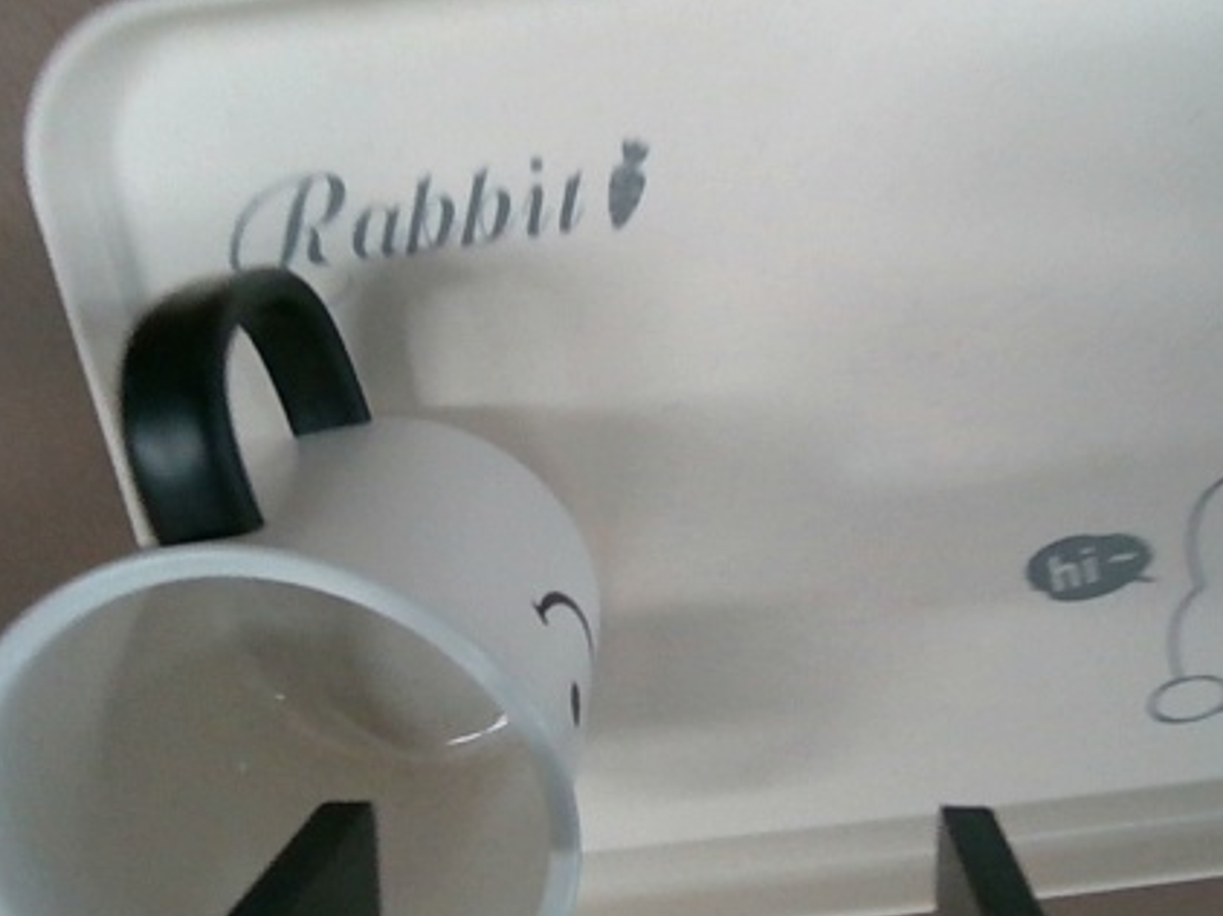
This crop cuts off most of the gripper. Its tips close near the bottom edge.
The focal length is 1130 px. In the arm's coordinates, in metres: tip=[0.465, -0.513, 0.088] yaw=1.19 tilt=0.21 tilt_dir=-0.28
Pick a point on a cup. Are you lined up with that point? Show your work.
Cup: at (256, 705)
Spot straight below the gripper: (669, 613)
Gap right in the image: about -0.089 m
Gap up in the image: about -0.014 m
Image right, in the arm's axes = (cos(yaw), sin(yaw)) = (cos(1.19), sin(1.19)) = (0.372, 0.928)
Image up, in the arm's axes = (-sin(yaw), cos(yaw)) = (-0.928, 0.372)
Move = gap right * image right + gap up * image up = -0.089 * (0.372, 0.928) + (-0.014) * (-0.928, 0.372) = (-0.020, -0.088) m
New position = tip + move = (0.465, -0.513) + (-0.020, -0.088) = (0.445, -0.601) m
Distance to move = sqrt((-0.020)^2 + (-0.088)^2) = 0.090 m
Lined up (within 0.02 m)? 0.090 >= 0.02, so no
